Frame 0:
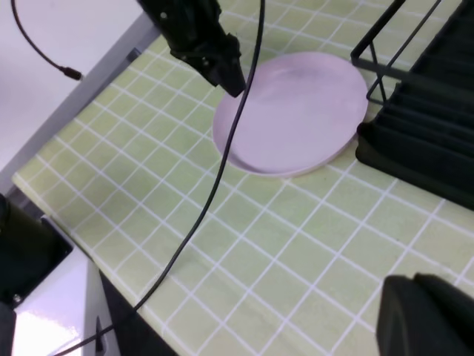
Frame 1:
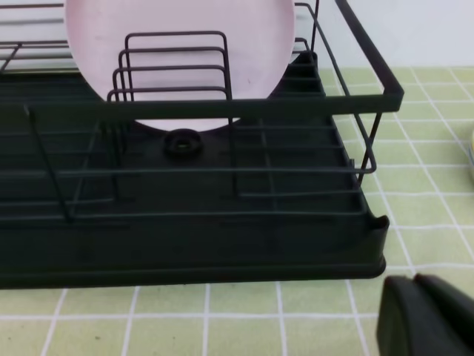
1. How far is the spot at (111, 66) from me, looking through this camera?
about 40 centimetres
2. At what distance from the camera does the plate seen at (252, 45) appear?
about 40 centimetres
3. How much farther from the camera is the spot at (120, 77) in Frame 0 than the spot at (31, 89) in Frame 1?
24 centimetres
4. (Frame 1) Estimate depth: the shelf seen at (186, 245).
about 34 centimetres
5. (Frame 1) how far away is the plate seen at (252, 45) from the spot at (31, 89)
about 26 centimetres
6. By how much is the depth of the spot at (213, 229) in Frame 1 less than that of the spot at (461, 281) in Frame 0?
7 centimetres
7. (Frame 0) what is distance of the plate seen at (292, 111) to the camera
about 58 centimetres
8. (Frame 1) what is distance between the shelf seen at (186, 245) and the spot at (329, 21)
about 36 centimetres
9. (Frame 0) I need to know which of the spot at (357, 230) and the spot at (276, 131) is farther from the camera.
the spot at (276, 131)
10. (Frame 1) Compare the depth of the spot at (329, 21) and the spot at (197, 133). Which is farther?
the spot at (329, 21)
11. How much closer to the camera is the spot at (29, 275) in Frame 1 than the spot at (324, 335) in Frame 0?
12 centimetres
